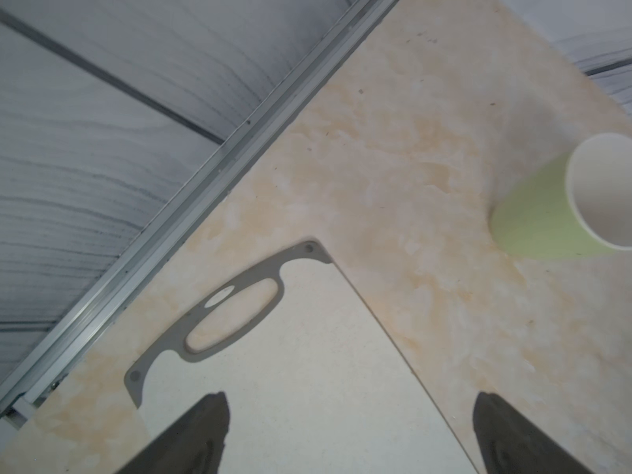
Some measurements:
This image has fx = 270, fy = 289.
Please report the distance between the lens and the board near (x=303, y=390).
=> approximately 0.235 metres
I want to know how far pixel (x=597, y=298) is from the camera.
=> approximately 0.255 metres
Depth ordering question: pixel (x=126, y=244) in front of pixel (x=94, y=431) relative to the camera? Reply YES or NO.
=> NO
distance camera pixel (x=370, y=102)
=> approximately 0.293 metres
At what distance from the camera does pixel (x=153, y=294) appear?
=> approximately 0.251 metres
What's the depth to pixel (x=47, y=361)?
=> approximately 0.249 metres
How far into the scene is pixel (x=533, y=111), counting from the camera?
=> approximately 0.296 metres
